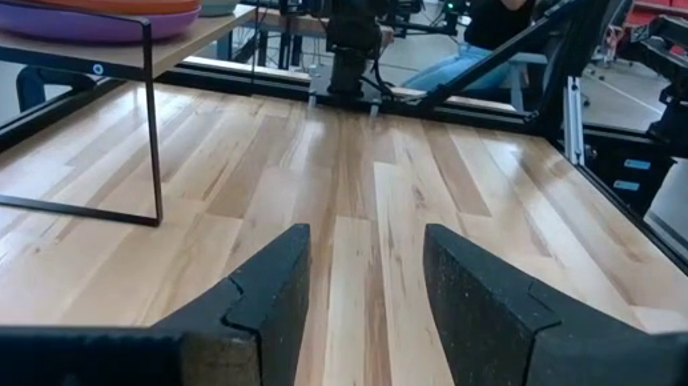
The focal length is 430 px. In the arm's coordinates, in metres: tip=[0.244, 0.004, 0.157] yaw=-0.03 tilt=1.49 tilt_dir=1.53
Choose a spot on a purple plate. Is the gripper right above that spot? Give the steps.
Purple plate: at (48, 24)
Where the gripper would land: below the picture
Error right in the picture ≈ -0.222 m
Error up in the picture ≈ 0.237 m
Picture right, in the arm's axes = (cos(yaw), sin(yaw)) = (cos(-0.03), sin(-0.03)) = (1.000, -0.030)
Picture up, in the arm's axes = (-sin(yaw), cos(yaw)) = (0.030, 1.000)
Move = error right * picture right + error up * picture up = -0.222 * (1.000, -0.030) + 0.237 * (0.030, 1.000) = (-0.215, 0.244) m
Target = tip + move = (0.244, 0.004) + (-0.215, 0.244) = (0.029, 0.248) m
Distance to move = sqrt((-0.215)^2 + 0.244^2) = 0.325 m
Lined up (within 0.02 m)? 0.325 >= 0.02, so no
